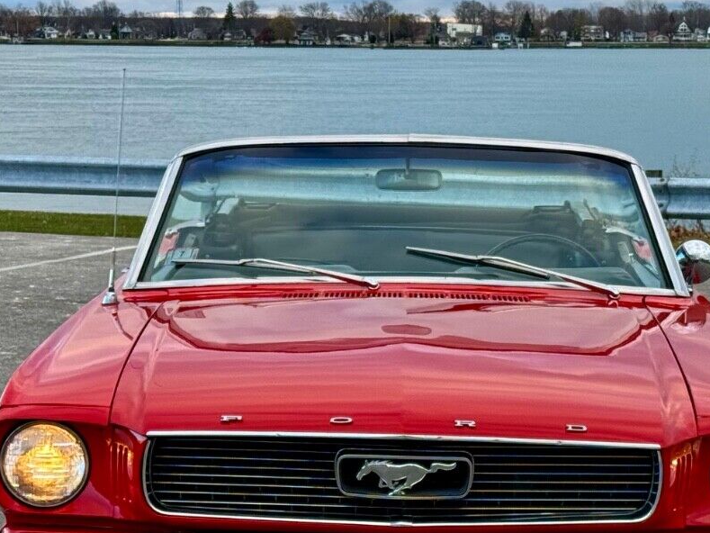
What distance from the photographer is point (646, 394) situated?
12.1 ft

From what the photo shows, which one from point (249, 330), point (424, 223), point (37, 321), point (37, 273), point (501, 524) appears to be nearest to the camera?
point (501, 524)

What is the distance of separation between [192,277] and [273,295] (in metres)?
0.36

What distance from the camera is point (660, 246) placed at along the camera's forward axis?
4966mm

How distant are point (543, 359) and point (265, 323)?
754 millimetres

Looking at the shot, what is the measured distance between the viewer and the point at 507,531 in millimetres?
3495

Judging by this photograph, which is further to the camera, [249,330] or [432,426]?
[249,330]

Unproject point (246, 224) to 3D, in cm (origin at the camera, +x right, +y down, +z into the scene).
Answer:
(-33, -13, 511)

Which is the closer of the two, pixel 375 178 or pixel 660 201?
pixel 375 178

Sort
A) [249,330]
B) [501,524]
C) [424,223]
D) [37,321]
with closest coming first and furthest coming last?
[501,524] < [249,330] < [424,223] < [37,321]

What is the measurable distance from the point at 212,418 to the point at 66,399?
14.9 inches

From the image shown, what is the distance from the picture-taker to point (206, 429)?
354cm

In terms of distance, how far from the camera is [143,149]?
32.3 meters

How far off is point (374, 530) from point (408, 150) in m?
2.02

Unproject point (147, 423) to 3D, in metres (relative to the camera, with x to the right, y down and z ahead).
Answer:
(-0.45, 0.34, 3.58)

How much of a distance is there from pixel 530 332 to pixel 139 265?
4.48 ft

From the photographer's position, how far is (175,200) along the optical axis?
5187 millimetres

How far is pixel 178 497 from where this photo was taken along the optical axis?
3.57m

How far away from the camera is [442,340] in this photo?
4.00m

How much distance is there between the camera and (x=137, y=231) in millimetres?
16805

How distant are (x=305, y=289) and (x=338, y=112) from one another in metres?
45.2

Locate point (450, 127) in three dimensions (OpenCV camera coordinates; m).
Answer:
(2.39, -3.47, 41.89)

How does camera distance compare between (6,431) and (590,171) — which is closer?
(6,431)
